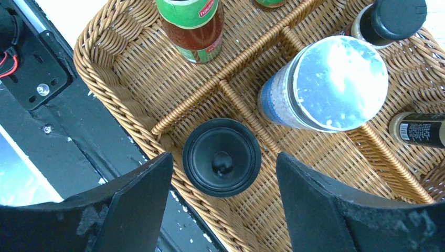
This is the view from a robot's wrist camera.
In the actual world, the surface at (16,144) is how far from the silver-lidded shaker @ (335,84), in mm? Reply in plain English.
distance from the surface at (16,144) to the silver-lidded shaker @ (335,84) is roughly 371 millimetres
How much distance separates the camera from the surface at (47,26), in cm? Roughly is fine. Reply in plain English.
From the lens, the surface at (47,26) is about 29 centimetres away.
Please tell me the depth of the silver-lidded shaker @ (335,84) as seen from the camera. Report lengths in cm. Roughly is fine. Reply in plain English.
The range from the camera to the silver-lidded shaker @ (335,84) is 13 centimetres.
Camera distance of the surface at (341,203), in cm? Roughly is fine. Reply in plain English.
The camera sees the surface at (341,203) at a depth of 7 centimetres.
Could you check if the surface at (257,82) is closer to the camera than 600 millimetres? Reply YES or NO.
YES
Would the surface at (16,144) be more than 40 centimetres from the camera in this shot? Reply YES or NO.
NO
